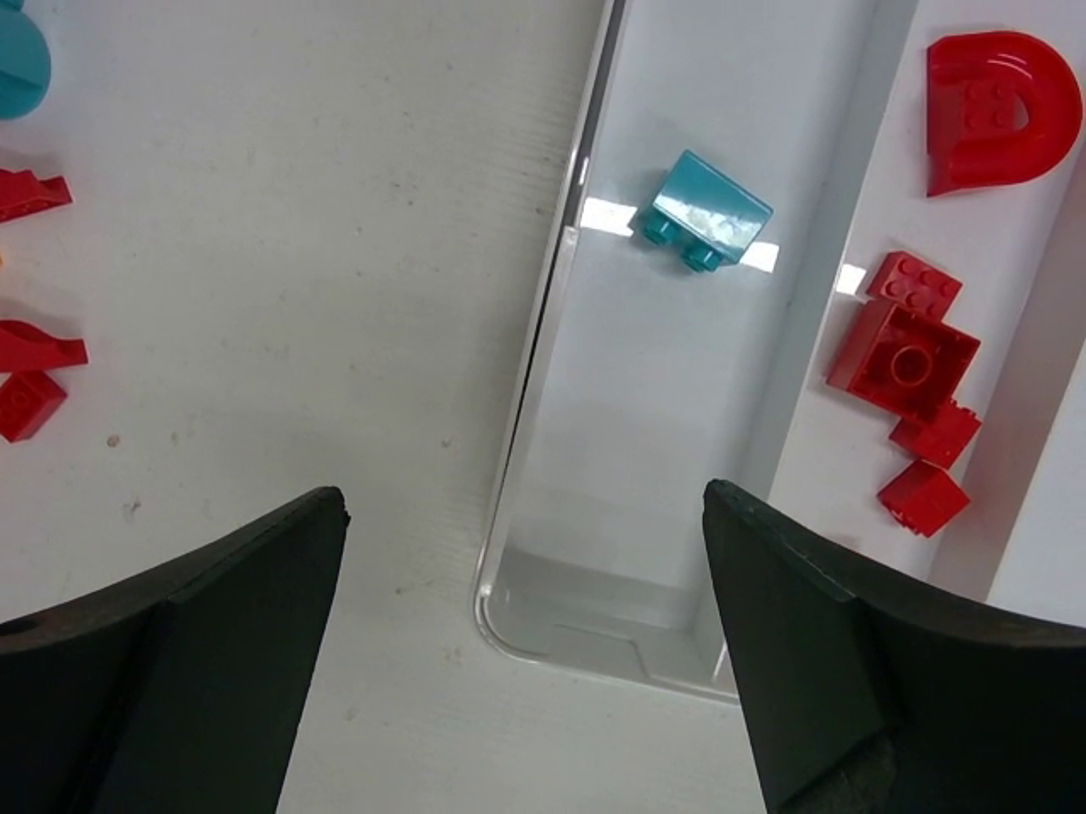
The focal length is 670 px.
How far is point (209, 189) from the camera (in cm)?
23.6
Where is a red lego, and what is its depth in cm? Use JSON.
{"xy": [922, 499], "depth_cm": 22.8}
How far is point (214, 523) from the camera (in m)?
0.260
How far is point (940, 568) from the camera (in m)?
0.241
